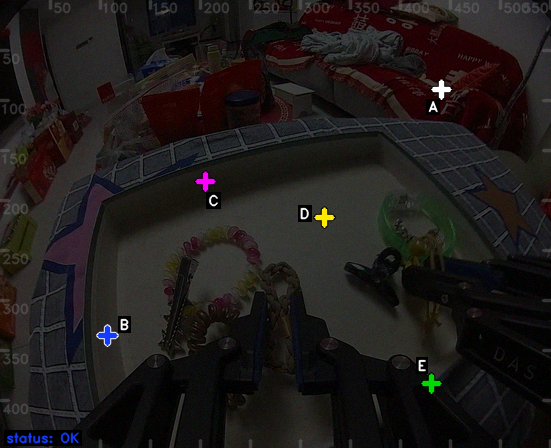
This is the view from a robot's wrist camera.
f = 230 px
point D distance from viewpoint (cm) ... 18
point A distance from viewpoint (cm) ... 91
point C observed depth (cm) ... 19
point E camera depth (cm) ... 5
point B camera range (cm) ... 11
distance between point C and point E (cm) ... 20
